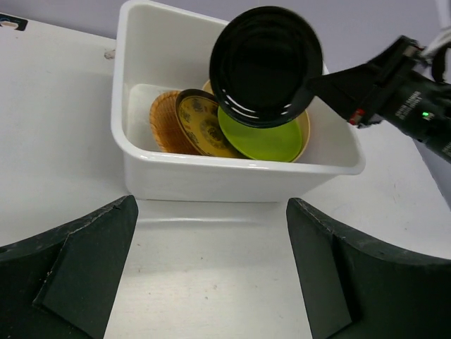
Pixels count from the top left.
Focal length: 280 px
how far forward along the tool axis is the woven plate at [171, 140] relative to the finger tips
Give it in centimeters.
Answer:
19.8
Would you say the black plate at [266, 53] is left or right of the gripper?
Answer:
right
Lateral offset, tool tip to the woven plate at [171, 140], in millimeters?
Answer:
64 to the left
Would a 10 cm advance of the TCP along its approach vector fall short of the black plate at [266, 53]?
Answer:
yes
